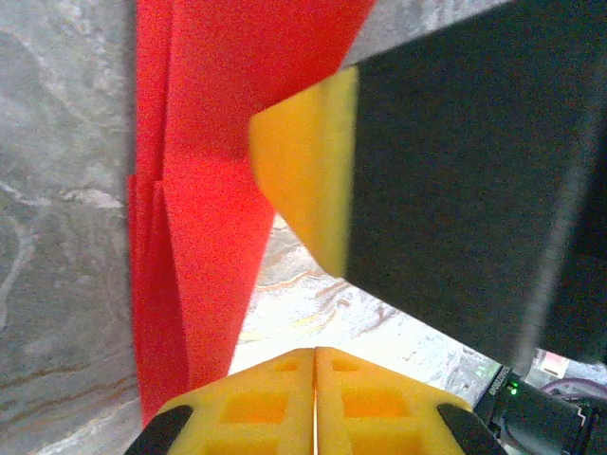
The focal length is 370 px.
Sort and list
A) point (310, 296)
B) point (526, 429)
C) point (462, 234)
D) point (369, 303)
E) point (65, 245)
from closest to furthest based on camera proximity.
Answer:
1. point (462, 234)
2. point (65, 245)
3. point (310, 296)
4. point (369, 303)
5. point (526, 429)

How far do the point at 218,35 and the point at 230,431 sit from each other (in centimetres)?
7.8

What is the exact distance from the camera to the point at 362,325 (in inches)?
6.32

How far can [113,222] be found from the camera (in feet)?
0.256

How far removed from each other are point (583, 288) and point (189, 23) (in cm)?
8.8

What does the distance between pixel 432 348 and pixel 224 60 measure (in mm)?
203

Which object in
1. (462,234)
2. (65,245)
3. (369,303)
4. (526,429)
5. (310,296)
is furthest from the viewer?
(526,429)

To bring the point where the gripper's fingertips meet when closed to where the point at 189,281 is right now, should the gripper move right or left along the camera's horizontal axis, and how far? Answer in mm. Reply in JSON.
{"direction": "left", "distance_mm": 31}

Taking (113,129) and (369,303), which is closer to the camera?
(113,129)

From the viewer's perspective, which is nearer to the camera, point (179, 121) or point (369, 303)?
point (179, 121)

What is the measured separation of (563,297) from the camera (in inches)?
2.44

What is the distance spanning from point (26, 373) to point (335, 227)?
68mm

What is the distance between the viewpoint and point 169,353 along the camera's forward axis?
0.304ft

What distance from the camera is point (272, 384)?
7.1 cm

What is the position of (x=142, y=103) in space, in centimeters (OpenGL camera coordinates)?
(-3.3, 2.5, -7.4)

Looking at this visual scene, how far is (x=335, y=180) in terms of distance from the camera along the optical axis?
6.1 centimetres

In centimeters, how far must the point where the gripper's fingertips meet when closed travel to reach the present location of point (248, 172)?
5.2

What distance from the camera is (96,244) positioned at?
7.7cm

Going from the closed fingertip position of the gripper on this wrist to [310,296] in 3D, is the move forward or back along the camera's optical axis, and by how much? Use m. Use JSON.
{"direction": "forward", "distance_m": 0.038}

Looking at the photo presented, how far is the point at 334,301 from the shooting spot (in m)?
0.141

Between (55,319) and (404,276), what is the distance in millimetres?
69

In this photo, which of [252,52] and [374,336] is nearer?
[252,52]

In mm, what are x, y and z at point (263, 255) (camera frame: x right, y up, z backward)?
(-13, -8, -107)

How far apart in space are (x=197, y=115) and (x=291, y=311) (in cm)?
7.1

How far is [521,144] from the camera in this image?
0.046 meters

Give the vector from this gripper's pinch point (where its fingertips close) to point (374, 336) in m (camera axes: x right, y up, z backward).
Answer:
(0.029, -0.015, -0.077)

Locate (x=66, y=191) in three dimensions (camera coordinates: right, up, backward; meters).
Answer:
(-0.046, 0.007, -0.071)
